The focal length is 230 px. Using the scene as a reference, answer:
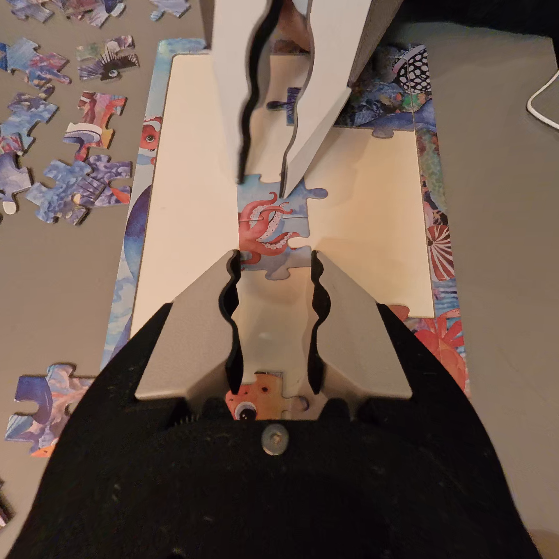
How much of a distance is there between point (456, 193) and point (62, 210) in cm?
27.2

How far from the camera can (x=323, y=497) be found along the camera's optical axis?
0.042m

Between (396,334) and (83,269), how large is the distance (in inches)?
7.30

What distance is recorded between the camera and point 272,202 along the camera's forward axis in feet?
0.532

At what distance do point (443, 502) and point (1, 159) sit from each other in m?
0.290

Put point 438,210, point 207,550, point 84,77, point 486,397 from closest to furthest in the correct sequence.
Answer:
point 207,550 < point 486,397 < point 438,210 < point 84,77

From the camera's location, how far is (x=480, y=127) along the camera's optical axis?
0.174 metres

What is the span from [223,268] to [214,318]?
1.37 inches

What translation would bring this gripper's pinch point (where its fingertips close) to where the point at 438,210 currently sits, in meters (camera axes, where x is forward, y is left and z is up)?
(0.007, -0.109, 0.033)

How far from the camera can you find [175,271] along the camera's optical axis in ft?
0.501

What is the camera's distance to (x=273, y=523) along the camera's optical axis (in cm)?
4.0

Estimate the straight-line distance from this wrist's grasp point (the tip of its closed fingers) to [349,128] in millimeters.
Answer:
113

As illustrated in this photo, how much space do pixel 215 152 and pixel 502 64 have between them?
23.6 centimetres

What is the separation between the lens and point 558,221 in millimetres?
158

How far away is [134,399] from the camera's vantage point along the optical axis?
2.41 inches

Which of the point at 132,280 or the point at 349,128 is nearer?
the point at 132,280

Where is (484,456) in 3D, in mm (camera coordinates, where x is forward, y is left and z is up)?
(51, -45, -39)

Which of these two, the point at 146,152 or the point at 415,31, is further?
the point at 415,31

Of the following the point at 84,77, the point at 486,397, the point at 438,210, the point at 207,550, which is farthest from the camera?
the point at 84,77

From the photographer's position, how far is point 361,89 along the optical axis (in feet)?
0.592

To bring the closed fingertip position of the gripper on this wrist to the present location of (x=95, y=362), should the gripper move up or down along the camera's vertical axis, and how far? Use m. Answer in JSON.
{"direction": "down", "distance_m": 0.064}

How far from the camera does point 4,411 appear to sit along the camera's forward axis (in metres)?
0.136

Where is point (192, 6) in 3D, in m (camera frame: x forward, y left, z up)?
(0.200, 0.074, 0.233)

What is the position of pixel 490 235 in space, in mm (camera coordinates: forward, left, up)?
(156, -140, 30)

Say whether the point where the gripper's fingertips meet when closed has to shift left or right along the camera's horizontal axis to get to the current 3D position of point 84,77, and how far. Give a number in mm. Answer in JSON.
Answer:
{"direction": "left", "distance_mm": 154}

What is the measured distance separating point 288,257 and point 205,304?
7.4 centimetres
